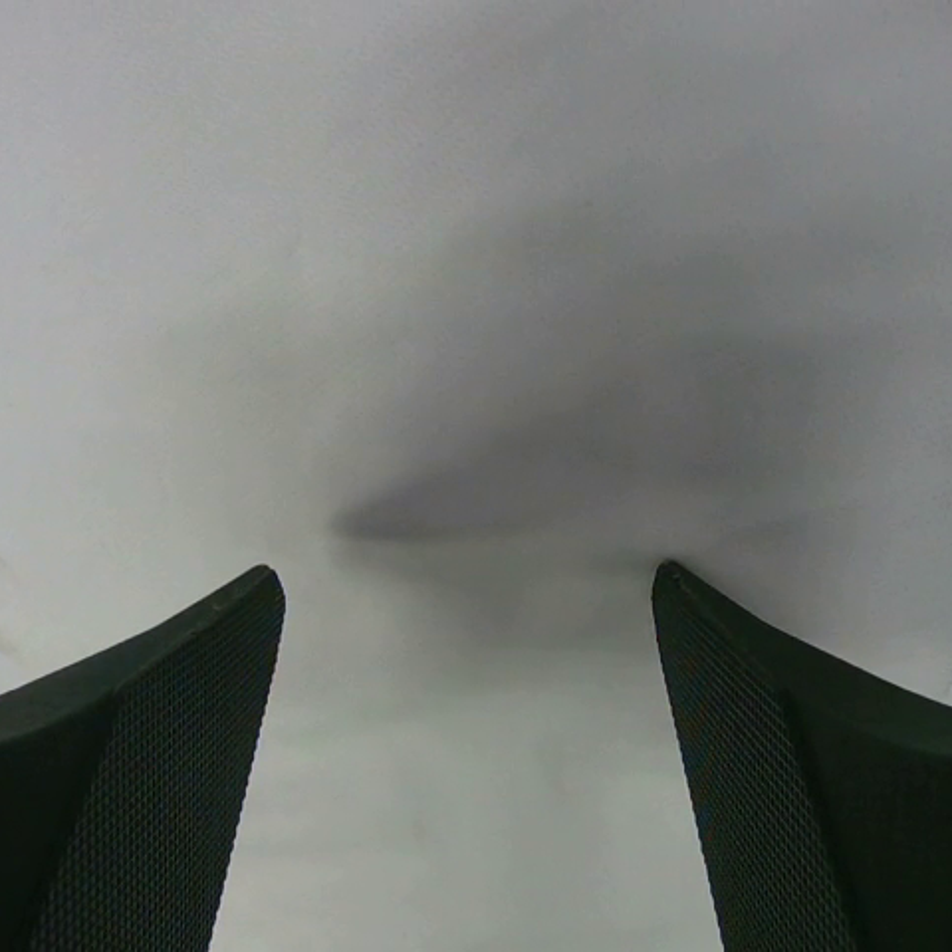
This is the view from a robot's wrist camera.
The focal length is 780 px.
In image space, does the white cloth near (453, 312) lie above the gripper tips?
Yes
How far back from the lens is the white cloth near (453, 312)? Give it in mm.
138 millimeters
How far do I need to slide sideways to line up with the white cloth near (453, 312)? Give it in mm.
Left by 1 millimeter
